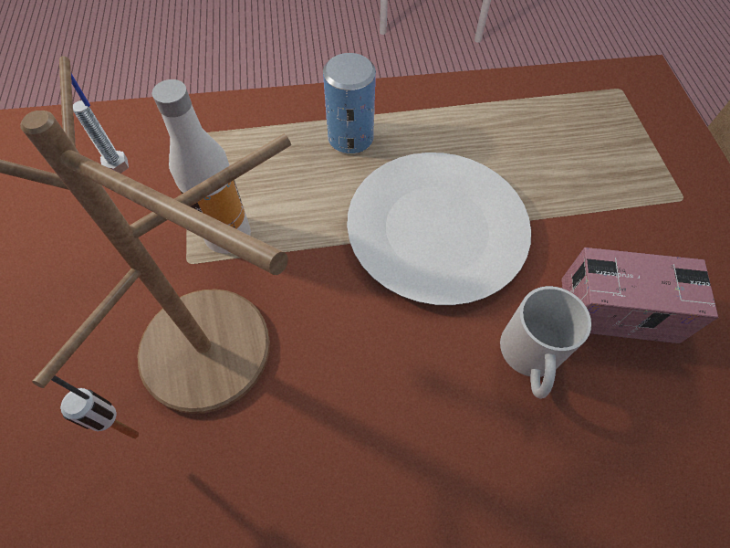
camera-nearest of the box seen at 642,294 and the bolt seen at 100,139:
the bolt
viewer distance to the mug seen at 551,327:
23 inches
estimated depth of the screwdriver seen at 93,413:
16 inches
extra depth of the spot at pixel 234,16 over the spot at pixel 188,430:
61 inches
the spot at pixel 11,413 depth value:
22 inches
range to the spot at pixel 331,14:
83 inches
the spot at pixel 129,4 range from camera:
83 inches
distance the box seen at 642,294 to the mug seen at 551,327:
4 inches
